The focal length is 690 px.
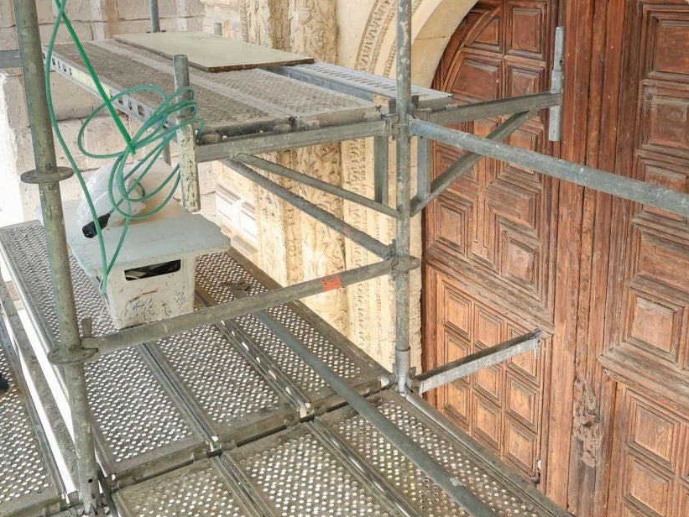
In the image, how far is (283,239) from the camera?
214 inches

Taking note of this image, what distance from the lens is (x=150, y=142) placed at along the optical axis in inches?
84.1

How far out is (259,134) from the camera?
1.99m

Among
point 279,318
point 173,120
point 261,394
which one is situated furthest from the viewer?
point 279,318

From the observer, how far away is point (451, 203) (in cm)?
424

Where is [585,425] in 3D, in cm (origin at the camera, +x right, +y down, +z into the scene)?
(127, 85, 368)

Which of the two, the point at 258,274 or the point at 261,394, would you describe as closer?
the point at 261,394

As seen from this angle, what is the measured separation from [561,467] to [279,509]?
235 centimetres

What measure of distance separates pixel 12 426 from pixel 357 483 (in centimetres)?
127

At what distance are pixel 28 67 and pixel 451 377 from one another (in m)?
1.90

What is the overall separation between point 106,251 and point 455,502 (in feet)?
5.07

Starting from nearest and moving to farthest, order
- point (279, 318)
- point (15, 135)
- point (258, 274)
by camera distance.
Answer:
point (279, 318) → point (258, 274) → point (15, 135)

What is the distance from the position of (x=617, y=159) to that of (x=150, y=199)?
207cm

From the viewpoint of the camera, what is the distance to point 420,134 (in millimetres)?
2219

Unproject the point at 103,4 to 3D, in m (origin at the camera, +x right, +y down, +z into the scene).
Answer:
(-2.25, -2.42, 6.42)

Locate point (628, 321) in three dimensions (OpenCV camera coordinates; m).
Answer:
(1.38, 0.29, 3.30)

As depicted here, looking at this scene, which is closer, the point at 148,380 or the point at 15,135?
the point at 148,380

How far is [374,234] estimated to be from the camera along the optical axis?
14.5 feet

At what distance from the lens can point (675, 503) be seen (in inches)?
131

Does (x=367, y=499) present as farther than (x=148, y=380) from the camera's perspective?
No

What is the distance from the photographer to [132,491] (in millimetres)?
2189

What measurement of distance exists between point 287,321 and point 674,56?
2.02m

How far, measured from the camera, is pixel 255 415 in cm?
249
